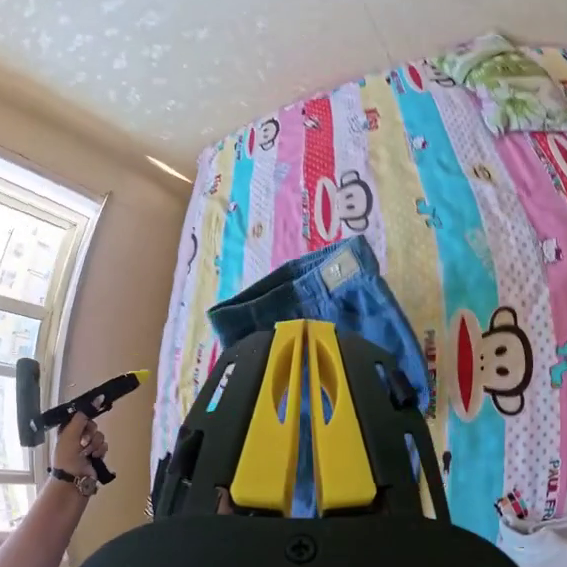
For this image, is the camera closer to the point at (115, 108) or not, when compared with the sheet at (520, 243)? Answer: no
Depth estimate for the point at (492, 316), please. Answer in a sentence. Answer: The distance from the camera to the point at (492, 316) is 480 millimeters.
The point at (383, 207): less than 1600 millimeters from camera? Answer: yes
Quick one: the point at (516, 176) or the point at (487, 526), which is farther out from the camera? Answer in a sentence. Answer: Of the two, the point at (487, 526) and the point at (516, 176), the farther is the point at (516, 176).
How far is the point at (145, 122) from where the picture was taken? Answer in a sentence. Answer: Seen from the camera, the point at (145, 122) lies at a depth of 1228 millimeters.
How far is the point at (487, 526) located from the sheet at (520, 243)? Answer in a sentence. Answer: From the point at (487, 526) to the sheet at (520, 243) it is 605 millimeters.
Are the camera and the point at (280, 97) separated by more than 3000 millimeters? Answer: no
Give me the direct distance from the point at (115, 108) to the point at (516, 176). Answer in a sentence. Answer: Measured point to point, the point at (115, 108) and the point at (516, 176) are 1622 millimeters apart.
